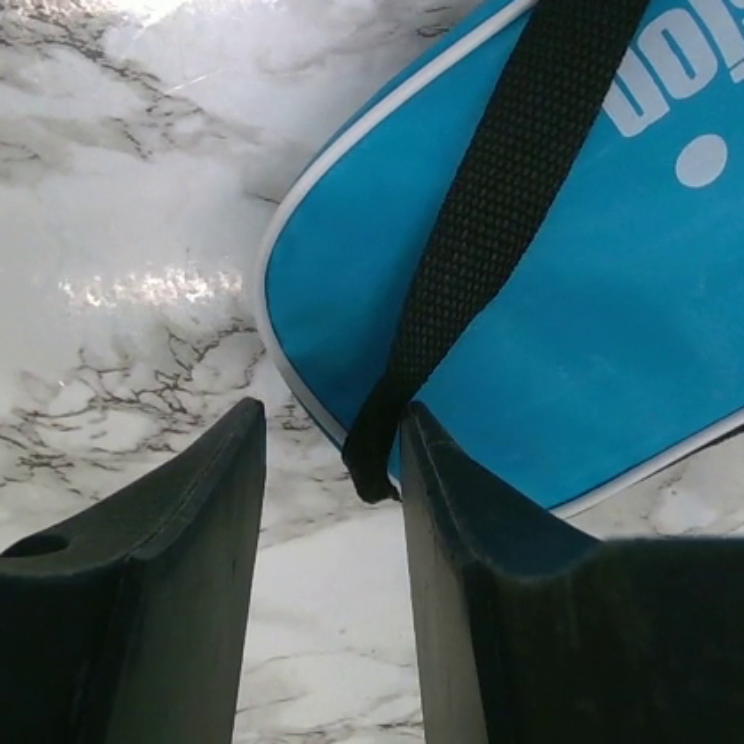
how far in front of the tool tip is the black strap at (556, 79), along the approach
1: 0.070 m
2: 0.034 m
2
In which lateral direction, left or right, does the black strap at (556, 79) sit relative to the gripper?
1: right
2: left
1
